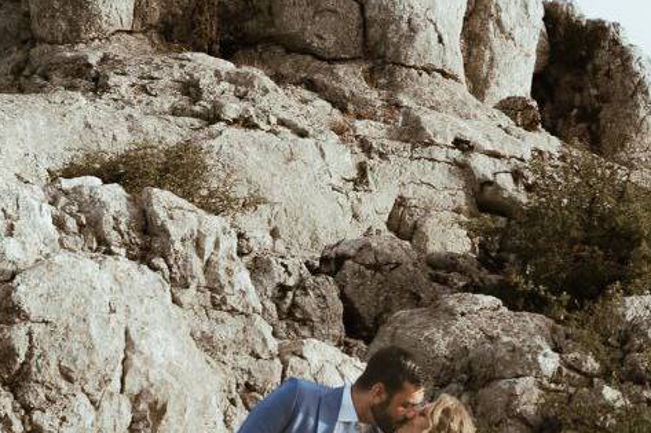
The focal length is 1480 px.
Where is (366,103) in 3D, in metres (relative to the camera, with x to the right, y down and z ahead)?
(0.64, -1.74, 22.85)

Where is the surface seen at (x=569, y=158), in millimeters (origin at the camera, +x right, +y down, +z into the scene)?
(3341, -795, 20235)

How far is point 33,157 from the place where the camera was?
58.9 feet

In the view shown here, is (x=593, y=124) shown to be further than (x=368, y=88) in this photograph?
Yes

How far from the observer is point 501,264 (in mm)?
18838

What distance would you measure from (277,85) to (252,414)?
15.1 metres

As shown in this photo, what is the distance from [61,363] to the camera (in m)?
10.6

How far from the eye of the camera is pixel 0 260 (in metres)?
11.2

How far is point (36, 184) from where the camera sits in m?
13.7

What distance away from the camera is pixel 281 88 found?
2247 centimetres

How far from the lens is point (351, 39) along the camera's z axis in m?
24.1

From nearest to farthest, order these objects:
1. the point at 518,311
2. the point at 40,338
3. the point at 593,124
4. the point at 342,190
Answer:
the point at 40,338 < the point at 518,311 < the point at 342,190 < the point at 593,124

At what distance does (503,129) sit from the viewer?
2352 centimetres

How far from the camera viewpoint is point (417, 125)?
71.7 feet

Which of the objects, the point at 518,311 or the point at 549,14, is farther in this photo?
the point at 549,14

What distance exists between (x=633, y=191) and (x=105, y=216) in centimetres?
794

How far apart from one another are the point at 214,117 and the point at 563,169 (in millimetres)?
4734

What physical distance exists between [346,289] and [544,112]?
42.4 feet

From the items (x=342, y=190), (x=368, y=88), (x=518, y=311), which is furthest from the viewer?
(x=368, y=88)

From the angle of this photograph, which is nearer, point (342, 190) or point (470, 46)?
point (342, 190)

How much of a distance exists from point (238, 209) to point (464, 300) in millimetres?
3734

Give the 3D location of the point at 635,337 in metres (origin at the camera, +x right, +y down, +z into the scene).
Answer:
(3.09, 1.21, 14.67)

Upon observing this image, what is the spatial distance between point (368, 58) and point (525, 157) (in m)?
3.29
